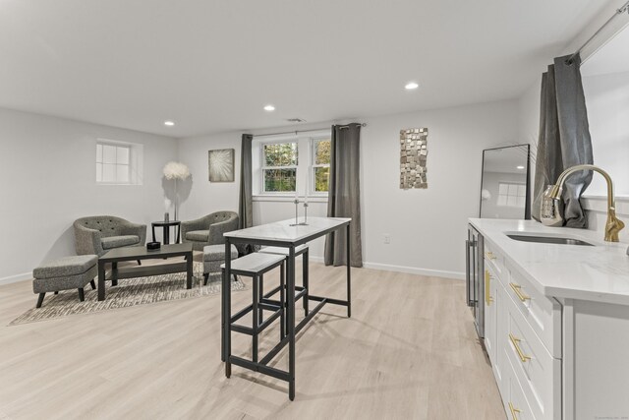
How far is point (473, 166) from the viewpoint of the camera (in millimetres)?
3729

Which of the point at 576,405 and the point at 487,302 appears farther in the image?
the point at 487,302

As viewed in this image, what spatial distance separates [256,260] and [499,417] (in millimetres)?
1687

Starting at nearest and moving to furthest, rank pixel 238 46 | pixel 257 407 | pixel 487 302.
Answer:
pixel 257 407
pixel 487 302
pixel 238 46

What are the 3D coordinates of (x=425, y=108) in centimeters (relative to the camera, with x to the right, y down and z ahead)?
(150, -137, 388)

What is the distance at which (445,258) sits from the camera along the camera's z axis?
3887 mm

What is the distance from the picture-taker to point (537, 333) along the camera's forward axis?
0.96 metres

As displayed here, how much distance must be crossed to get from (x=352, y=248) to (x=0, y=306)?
4128 millimetres

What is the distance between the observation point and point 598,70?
204 centimetres

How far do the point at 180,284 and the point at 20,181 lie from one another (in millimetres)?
2682

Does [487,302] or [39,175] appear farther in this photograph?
[39,175]

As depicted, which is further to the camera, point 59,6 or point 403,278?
point 403,278

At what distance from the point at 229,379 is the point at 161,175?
5.06 m

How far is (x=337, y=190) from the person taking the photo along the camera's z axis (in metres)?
4.41

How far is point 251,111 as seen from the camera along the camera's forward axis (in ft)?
13.4

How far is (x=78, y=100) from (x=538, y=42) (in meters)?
4.79

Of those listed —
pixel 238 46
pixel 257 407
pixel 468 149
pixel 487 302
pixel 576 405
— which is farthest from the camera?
pixel 468 149

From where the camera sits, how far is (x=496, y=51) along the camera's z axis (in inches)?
90.8

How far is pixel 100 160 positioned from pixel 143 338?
13.4 feet

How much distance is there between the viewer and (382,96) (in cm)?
342

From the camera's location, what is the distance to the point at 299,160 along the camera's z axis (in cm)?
493

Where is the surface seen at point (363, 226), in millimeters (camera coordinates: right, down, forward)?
(751, 258, 4410)

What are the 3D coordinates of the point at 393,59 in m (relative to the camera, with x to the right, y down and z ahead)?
(0.68, -1.28, 2.44)
